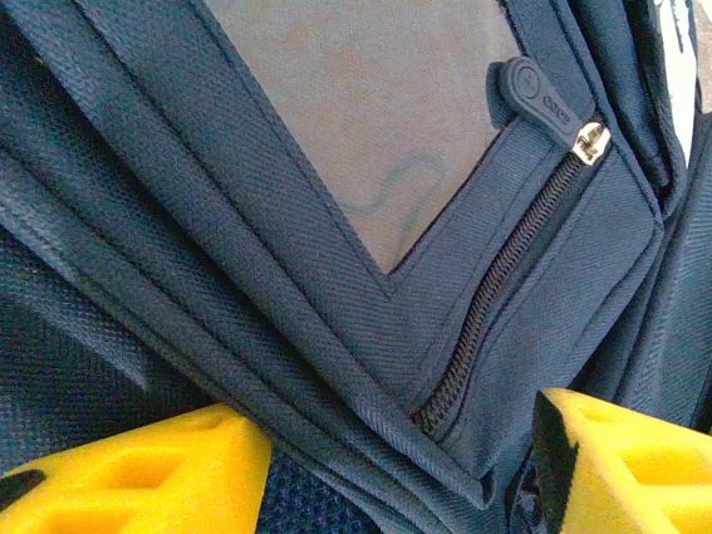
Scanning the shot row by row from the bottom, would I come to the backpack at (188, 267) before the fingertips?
No.
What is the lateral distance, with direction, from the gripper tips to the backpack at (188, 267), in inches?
Looks like 1.3 in left.
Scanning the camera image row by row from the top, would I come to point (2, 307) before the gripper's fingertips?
Yes.
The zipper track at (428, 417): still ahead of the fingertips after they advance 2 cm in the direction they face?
No
